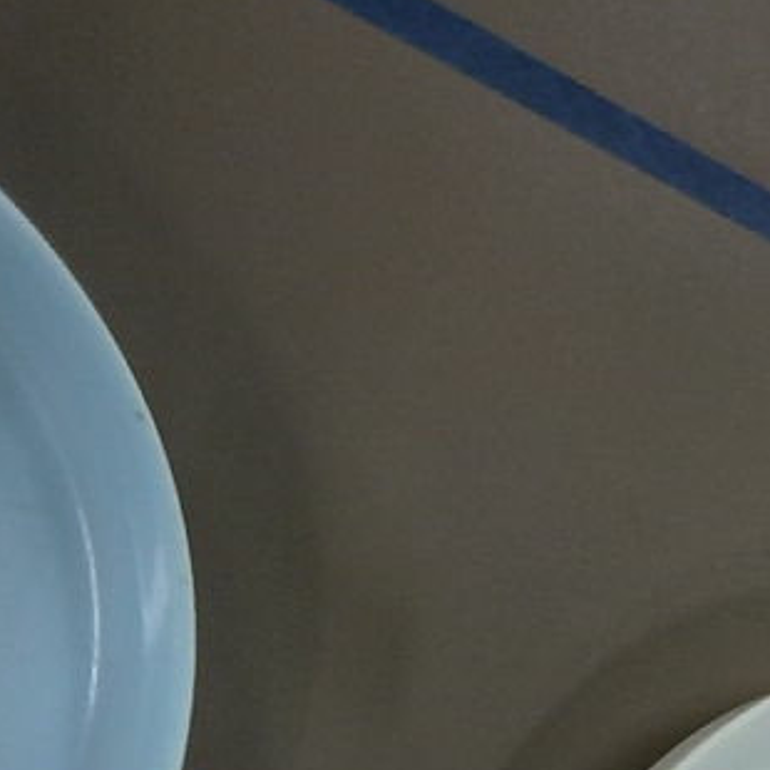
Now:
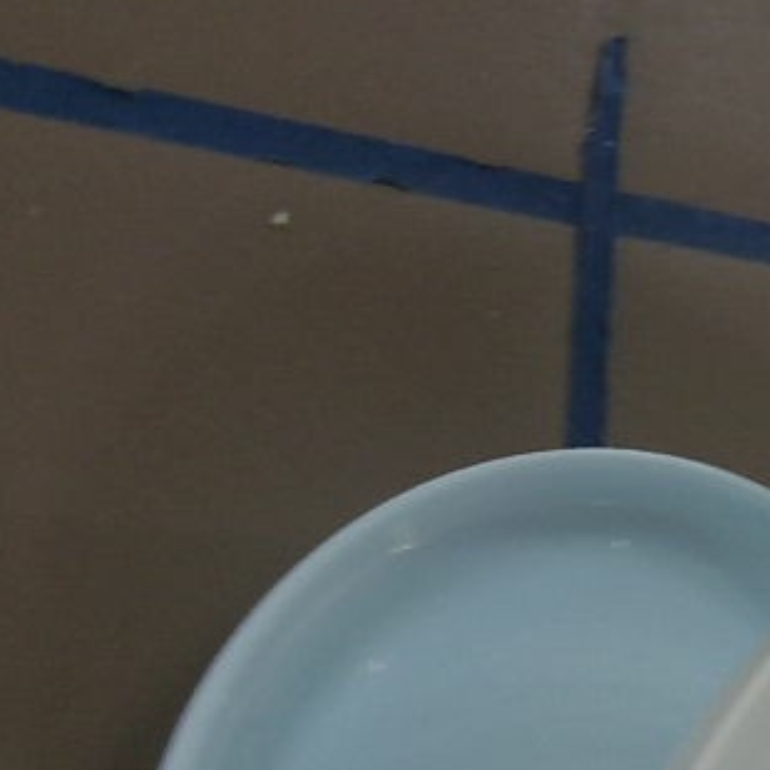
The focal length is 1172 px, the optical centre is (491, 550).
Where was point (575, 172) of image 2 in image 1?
out of view
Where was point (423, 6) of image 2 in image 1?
out of view
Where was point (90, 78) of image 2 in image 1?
out of view
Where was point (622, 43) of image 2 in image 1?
out of view
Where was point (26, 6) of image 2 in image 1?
out of view
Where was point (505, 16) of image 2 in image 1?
out of view
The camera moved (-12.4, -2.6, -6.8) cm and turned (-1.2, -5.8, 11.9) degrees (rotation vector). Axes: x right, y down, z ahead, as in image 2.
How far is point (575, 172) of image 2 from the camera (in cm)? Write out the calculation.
Match in image 1: out of view, so can't triangulate
Estimated depth ~ 24.5 cm
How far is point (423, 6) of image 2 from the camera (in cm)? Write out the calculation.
Match in image 1: out of view, so can't triangulate
Estimated depth ~ 23.7 cm
